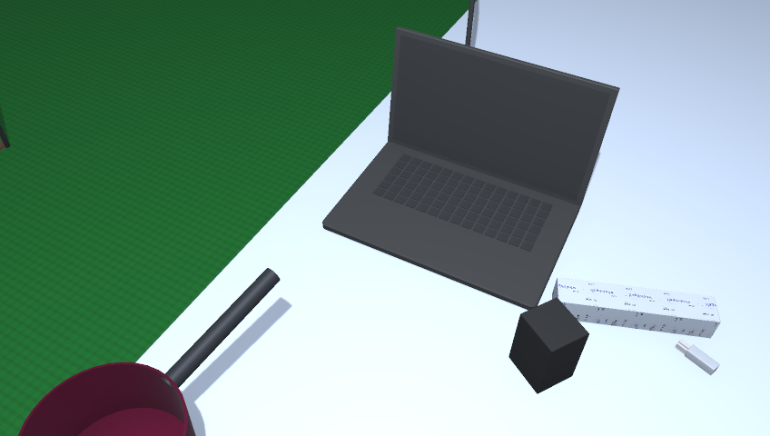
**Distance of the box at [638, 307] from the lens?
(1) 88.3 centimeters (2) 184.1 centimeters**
(1) 88.3 centimeters

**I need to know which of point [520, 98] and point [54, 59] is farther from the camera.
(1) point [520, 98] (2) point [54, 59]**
(2) point [54, 59]

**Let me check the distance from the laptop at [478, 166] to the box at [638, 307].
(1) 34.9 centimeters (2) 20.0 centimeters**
(1) 34.9 centimeters

